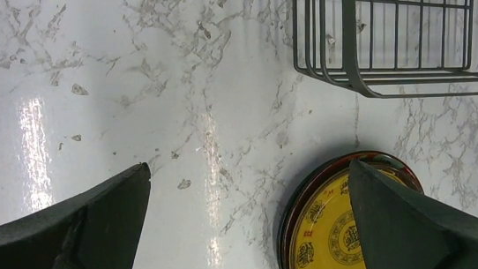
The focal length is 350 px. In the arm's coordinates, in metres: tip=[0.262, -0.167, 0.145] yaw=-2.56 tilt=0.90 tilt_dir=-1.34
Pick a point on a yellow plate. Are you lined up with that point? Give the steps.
Yellow plate: at (328, 267)
Going straight down, the gripper lands at: (182, 143)
Offset right in the picture ≈ 0.130 m
Offset up in the picture ≈ -0.120 m
Picture right, in the arm's axes = (cos(yaw), sin(yaw)) = (cos(-2.56), sin(-2.56)) = (-0.836, -0.549)
Picture up, in the arm's axes = (-sin(yaw), cos(yaw)) = (0.549, -0.836)
Move = offset right × picture right + offset up × picture up = 0.130 × (-0.836, -0.549) + (-0.120) × (0.549, -0.836) = (-0.175, 0.029) m
New position = tip + move = (0.262, -0.167) + (-0.175, 0.029) = (0.087, -0.138) m
Distance to move = √((-0.175)² + 0.029²) = 0.177 m
Lined up (within 0.02 m)? 0.177 ≥ 0.02, so no
